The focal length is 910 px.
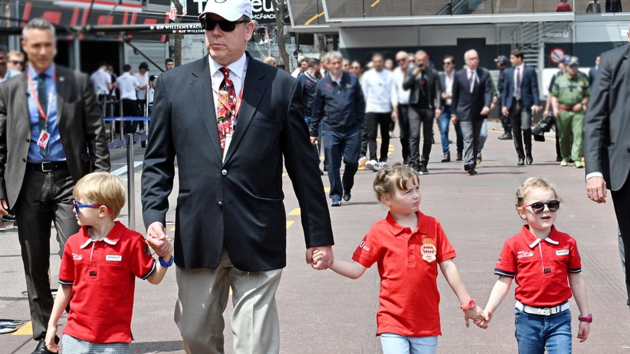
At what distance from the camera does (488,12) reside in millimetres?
3266

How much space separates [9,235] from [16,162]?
4823 mm

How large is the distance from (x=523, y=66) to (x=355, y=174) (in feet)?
10.6

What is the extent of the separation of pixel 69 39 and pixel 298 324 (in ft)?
13.5

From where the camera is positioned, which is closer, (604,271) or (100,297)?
(100,297)

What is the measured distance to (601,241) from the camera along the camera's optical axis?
330 inches

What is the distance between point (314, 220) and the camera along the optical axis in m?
3.79

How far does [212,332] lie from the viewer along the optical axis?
147 inches

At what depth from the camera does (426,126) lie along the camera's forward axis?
35.0 feet

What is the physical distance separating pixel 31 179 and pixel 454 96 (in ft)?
17.2

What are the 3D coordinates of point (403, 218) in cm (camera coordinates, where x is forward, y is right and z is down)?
(400, 39, 18)

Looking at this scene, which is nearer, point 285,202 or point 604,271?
point 604,271

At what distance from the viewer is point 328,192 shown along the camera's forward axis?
12.5m

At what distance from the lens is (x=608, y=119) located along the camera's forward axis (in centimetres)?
454

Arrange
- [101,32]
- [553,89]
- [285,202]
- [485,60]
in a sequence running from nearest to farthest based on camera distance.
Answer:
[101,32] → [485,60] → [285,202] → [553,89]

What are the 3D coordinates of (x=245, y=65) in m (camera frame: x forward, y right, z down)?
(3.75, -0.28, -0.46)

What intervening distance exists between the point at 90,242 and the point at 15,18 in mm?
2216

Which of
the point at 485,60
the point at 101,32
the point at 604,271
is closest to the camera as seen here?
the point at 101,32

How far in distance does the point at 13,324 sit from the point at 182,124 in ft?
9.08

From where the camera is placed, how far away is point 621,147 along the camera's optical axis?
4457mm

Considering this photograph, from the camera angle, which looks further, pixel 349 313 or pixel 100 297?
pixel 349 313

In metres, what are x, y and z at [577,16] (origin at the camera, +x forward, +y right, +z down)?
(3.41, 0.98, -0.60)

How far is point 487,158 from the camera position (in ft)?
56.5
